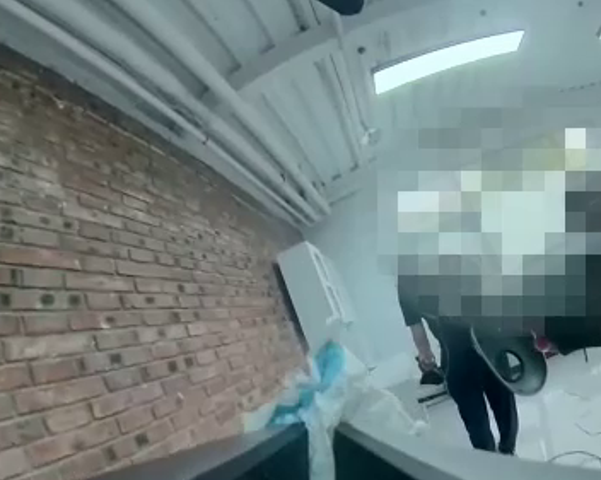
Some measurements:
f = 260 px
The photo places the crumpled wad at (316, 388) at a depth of 10cm.
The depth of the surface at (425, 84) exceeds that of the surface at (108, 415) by 161cm.
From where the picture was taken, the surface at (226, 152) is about 166cm away.
